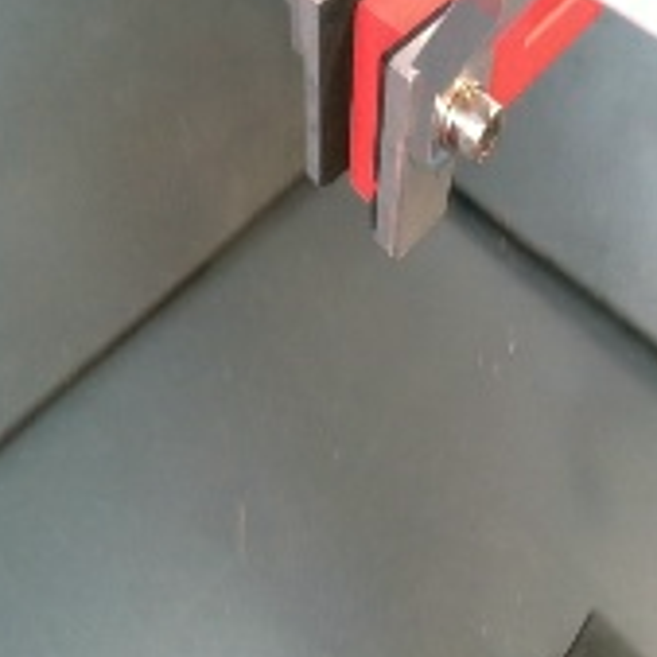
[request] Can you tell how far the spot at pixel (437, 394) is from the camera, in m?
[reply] Its depth is about 0.279 m.
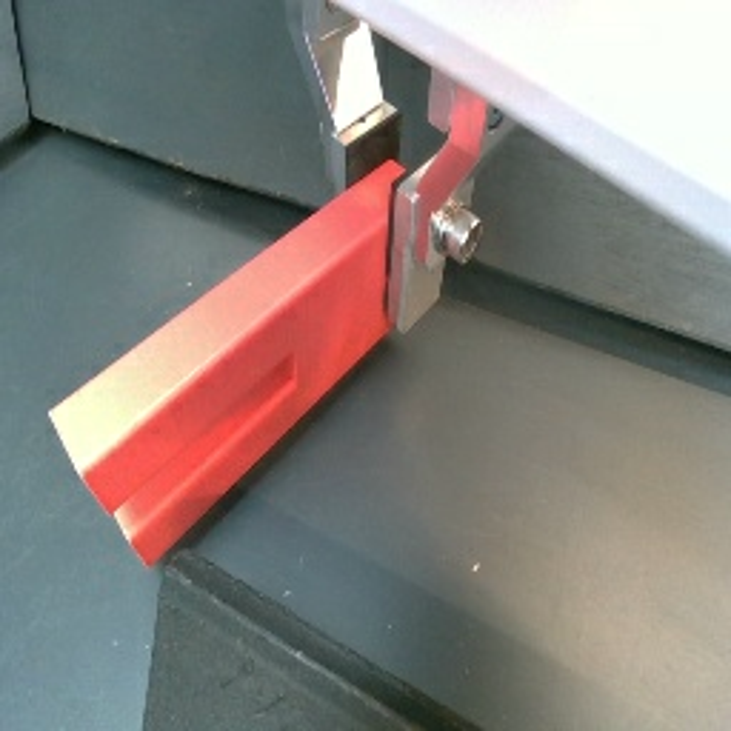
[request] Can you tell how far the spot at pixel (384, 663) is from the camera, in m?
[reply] Its depth is about 0.109 m.
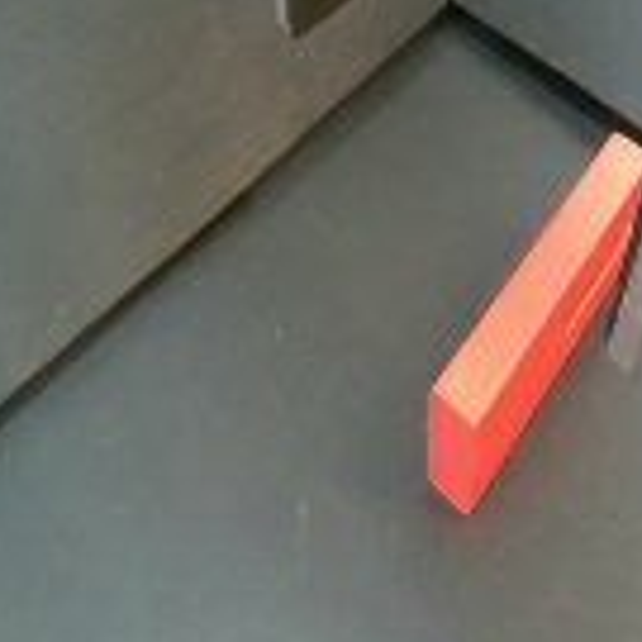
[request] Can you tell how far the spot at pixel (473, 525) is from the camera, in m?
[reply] Its depth is about 0.223 m.
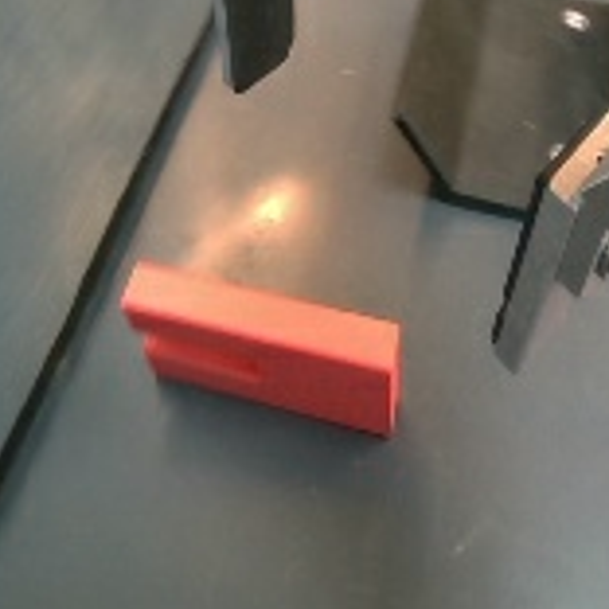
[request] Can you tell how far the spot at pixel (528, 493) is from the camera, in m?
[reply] Its depth is about 0.219 m.
